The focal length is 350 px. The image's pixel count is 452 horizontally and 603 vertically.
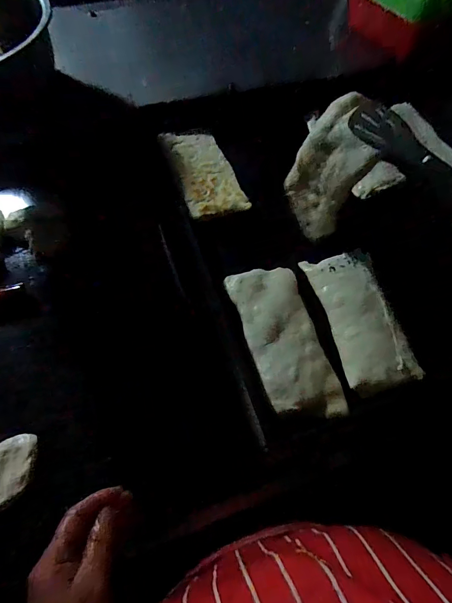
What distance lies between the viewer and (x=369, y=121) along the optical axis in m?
0.35

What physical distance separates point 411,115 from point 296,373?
540 millimetres

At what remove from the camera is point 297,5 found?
0.68m

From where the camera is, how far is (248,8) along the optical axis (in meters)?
0.68

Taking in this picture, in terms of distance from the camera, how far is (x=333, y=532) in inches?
11.91

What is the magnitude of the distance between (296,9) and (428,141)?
1.188ft

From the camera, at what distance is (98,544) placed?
308mm

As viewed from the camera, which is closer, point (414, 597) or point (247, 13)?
point (414, 597)

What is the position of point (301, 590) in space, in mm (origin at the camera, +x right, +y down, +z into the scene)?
(48, 185, 225)

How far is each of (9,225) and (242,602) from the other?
26.36 inches

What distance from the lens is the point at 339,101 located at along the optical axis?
354 mm

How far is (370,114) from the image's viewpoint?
34.7cm

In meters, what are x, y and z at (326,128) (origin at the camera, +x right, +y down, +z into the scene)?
(0.106, -0.182, 0.368)

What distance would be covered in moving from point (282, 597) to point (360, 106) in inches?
16.33

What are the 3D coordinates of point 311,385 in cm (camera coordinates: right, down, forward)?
(9.6, 9.4, 39.3)

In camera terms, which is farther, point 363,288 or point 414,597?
point 363,288

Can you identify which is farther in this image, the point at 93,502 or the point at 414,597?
the point at 93,502

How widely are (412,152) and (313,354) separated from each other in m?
0.23

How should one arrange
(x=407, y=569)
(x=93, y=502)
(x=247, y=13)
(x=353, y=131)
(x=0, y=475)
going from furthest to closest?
(x=247, y=13) > (x=0, y=475) > (x=353, y=131) > (x=93, y=502) > (x=407, y=569)

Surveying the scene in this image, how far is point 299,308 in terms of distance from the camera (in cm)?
43.4

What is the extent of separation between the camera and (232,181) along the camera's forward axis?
1.728 feet

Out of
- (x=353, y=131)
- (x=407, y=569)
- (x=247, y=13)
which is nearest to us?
(x=407, y=569)

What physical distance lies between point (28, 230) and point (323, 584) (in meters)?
0.70
